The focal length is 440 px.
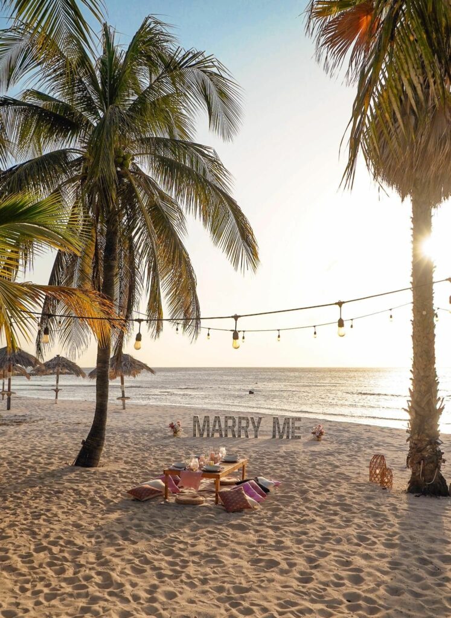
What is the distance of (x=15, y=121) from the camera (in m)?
7.67

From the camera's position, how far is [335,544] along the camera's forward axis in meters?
4.98

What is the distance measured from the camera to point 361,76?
2.07m

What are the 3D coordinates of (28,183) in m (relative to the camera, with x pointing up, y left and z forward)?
(2.04, 3.22, 7.15)

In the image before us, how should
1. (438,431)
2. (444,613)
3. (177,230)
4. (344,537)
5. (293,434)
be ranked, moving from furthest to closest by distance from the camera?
(293,434), (177,230), (438,431), (344,537), (444,613)

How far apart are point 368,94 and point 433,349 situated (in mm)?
5687

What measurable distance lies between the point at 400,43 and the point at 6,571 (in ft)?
17.4

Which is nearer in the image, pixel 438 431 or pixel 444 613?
pixel 444 613

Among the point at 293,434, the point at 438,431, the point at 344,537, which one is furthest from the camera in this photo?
the point at 293,434

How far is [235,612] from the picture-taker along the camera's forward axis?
3.62 meters

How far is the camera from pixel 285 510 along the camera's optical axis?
614cm

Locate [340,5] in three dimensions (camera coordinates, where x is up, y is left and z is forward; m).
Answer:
(2.57, -0.97, 3.71)

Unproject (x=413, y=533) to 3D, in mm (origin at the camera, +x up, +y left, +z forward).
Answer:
(-2696, -2258, 5262)

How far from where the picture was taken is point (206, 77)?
25.8 feet

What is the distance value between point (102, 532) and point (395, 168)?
6557 mm

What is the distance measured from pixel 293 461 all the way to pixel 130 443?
14.3ft

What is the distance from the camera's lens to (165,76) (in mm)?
7637

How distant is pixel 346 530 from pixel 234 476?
2.97 metres

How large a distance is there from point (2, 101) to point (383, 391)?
47.5 m

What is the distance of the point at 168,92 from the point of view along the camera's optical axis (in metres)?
7.82

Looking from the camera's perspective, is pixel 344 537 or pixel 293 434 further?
pixel 293 434

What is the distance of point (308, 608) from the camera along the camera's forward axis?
3.69 metres
